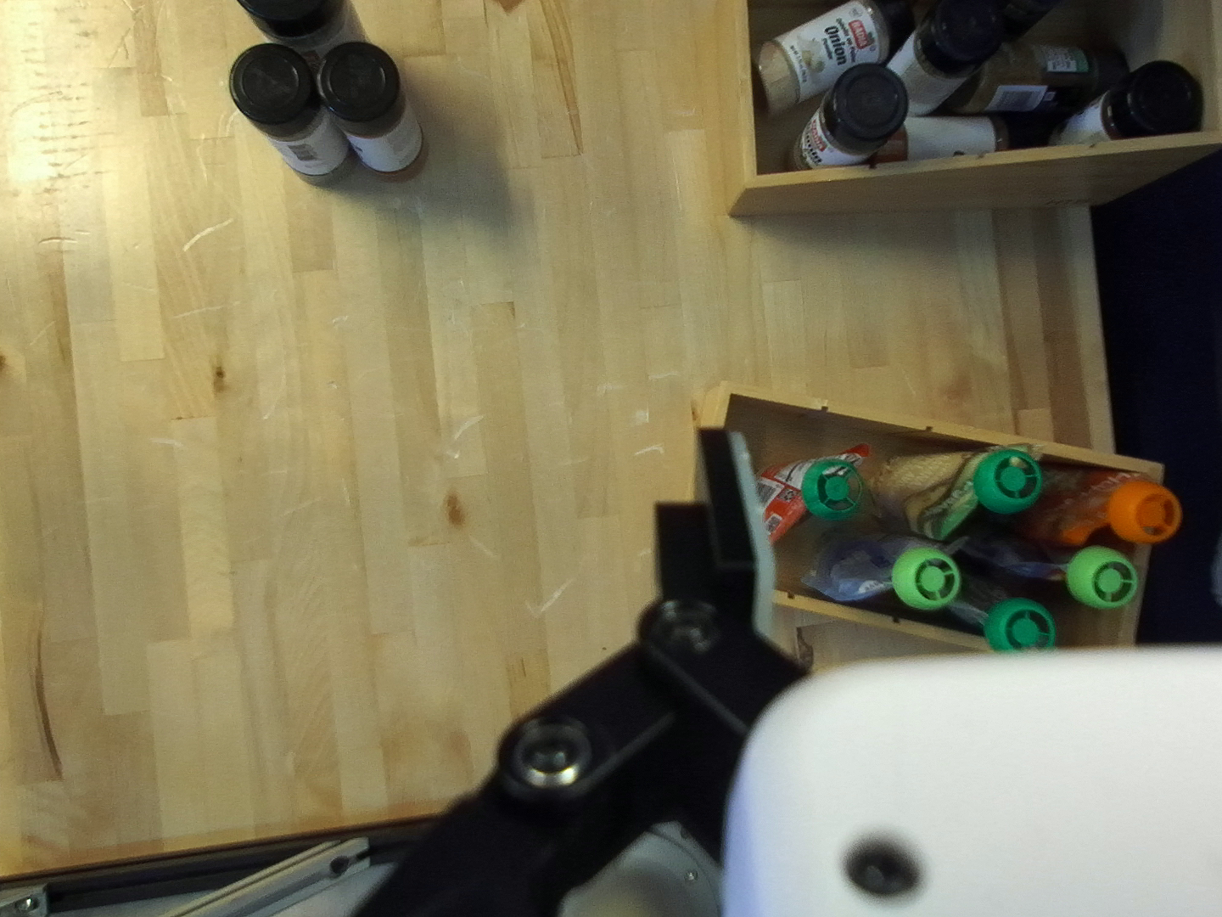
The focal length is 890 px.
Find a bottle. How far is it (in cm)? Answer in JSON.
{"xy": [272, 81], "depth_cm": 48.0}
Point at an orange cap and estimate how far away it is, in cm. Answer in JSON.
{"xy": [1144, 508], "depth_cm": 45.0}
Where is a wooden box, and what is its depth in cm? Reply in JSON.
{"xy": [798, 428], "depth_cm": 60.6}
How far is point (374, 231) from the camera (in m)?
0.589
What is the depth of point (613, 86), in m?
0.604
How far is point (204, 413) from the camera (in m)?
0.577
